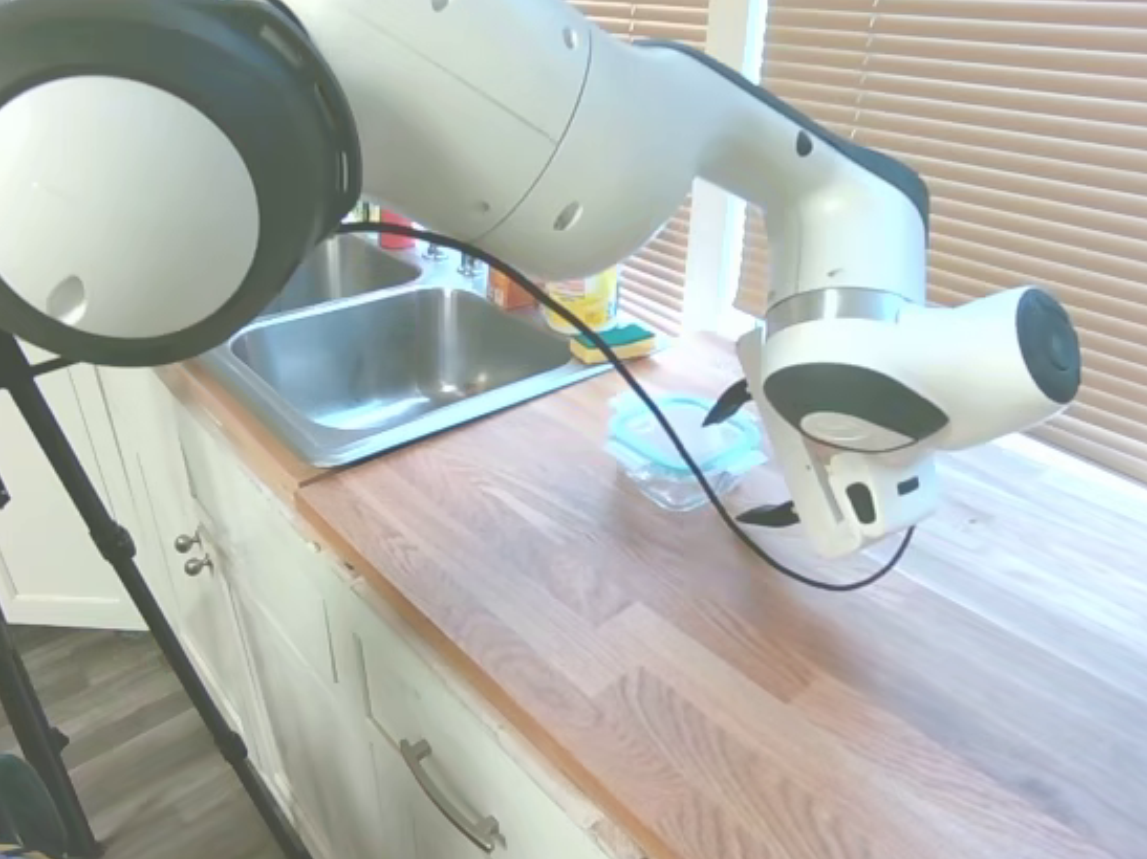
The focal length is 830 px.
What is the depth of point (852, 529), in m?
0.60
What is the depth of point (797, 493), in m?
0.66
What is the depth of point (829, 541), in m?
0.64
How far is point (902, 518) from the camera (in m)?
0.58
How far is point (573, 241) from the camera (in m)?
0.33
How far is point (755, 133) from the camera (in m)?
0.43
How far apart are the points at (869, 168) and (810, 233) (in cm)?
5.0
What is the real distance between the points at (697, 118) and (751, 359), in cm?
34.8
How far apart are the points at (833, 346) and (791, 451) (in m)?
0.21
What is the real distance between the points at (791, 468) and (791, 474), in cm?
0.5
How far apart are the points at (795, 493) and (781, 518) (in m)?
0.04
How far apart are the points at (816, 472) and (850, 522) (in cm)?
5.1
